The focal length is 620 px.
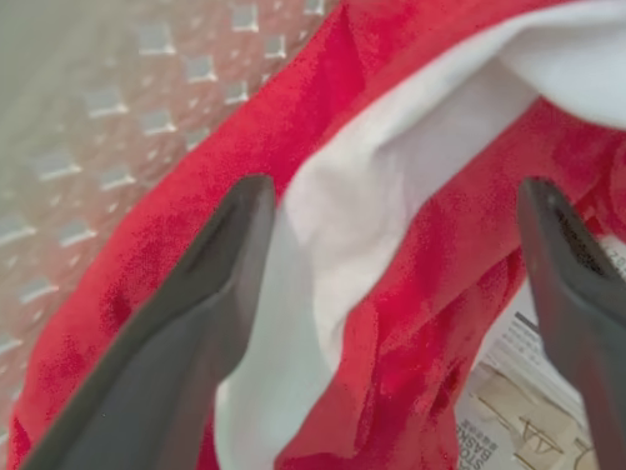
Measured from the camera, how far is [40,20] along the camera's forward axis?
230 mm

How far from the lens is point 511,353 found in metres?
0.19

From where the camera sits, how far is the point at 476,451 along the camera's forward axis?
0.19 m

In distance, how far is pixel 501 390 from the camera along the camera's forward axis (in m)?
0.19

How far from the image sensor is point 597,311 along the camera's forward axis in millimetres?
79

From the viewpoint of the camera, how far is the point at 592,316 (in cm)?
7.9

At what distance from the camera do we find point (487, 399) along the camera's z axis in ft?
0.62

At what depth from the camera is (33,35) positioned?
231 mm
